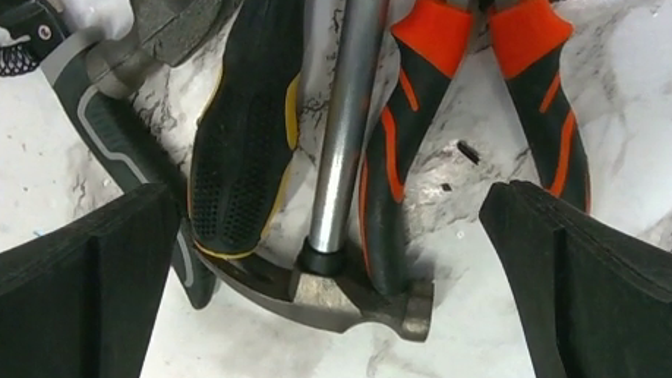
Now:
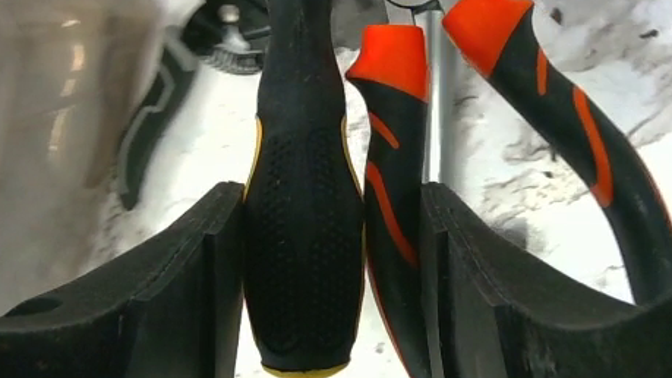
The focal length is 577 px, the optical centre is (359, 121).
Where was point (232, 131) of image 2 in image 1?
[30, 168]
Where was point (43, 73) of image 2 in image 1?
out of view
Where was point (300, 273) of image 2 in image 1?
moved
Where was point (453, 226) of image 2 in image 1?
on the gripper
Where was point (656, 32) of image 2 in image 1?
out of view
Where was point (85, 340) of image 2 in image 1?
on the gripper
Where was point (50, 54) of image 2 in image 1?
out of view
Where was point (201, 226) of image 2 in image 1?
on the gripper
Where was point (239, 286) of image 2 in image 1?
on the gripper
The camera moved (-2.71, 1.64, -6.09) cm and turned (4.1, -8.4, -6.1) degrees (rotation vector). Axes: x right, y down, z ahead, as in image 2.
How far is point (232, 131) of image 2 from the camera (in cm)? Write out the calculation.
Match in image 1: (30, 168)
Lens distortion: small
With the camera's turn undone = (30, 168) rotated by (-4.1, 8.4, 6.1) degrees = (127, 176)
Shift in x = 127 - 232 = -105 px
Pixels from centre = 127 - 359 = -232 px
Depth = (focal length * move right - pixels from centre * move ahead) / shift = (577 * (-2.71) - (-232) * (-6.09)) / (-105) = (-1563.67 - 1412.88) / (-105) = -2976.55 / (-105) = 28.3 cm
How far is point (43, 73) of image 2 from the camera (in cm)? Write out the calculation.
Match in image 1: out of view, so can't triangulate
Depth: about 30.5 cm
